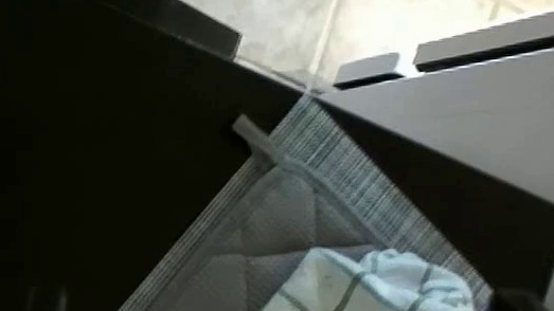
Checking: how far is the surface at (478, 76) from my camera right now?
I'd say 100.8 centimeters.

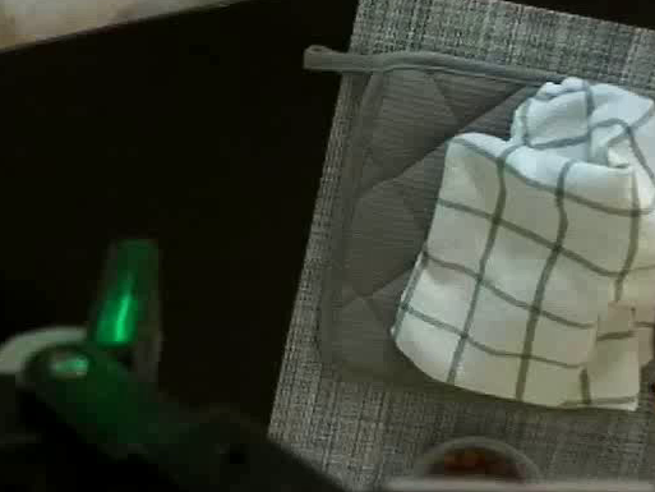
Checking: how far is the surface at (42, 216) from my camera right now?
I'd say 54.9 centimeters.

